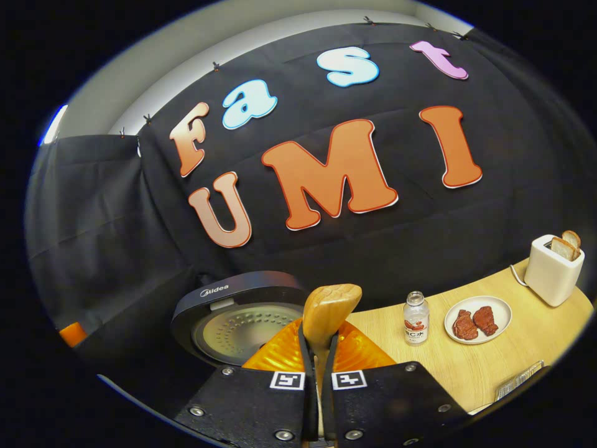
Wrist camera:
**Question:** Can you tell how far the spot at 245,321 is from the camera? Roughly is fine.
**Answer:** About 23 cm

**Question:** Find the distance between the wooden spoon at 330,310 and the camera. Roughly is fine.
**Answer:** About 10 cm

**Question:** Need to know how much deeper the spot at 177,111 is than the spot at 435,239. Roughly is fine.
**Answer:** About 17 cm

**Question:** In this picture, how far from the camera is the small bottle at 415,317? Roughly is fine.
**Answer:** About 35 cm

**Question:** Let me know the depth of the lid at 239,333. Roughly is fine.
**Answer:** About 24 cm

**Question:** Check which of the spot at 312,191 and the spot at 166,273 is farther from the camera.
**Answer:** The spot at 166,273

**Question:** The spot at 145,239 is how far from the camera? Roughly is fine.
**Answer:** About 73 cm

